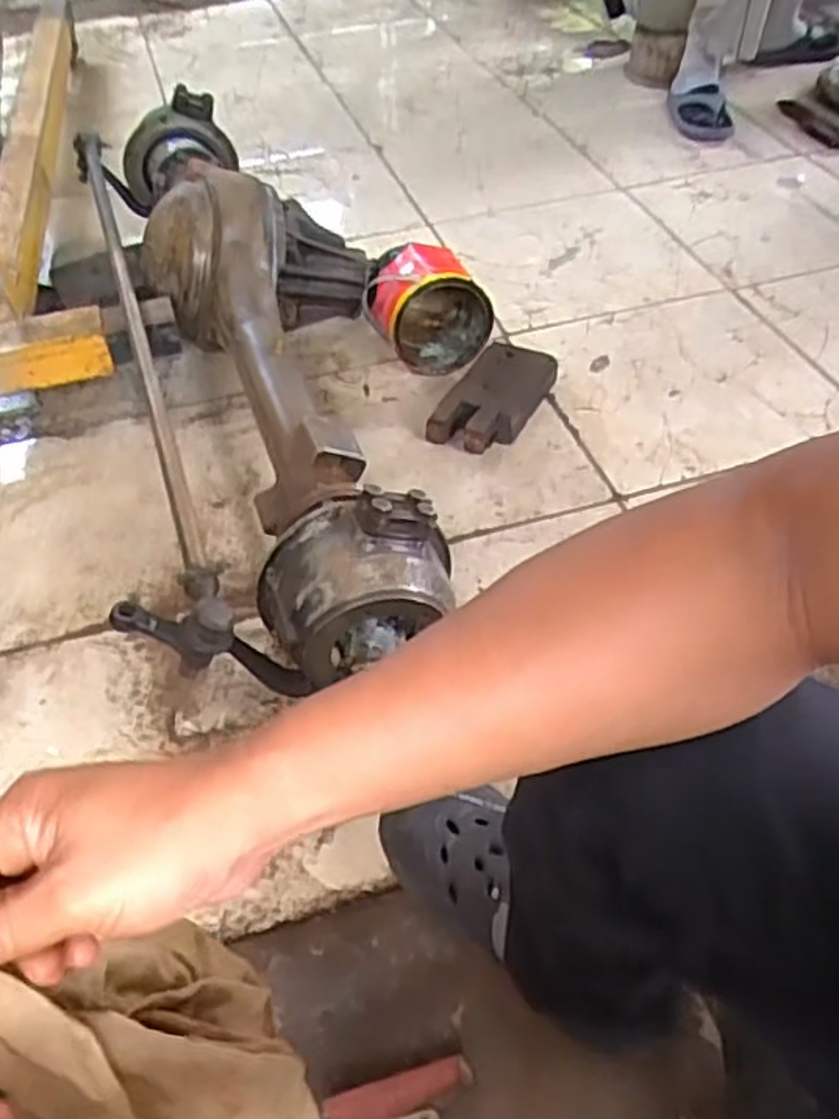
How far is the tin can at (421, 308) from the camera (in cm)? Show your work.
Edge pixels: (387, 252), (470, 363)
Physical size ≈ 20.3 cm
Apparent size = √((470 − 387)² + (363 − 252)²) = 139 px
Focal length ≈ 870 px
Distance = focal length × physical size ÷ apparent size = 870 × 20.3 ÷ 139 = 127.1 cm
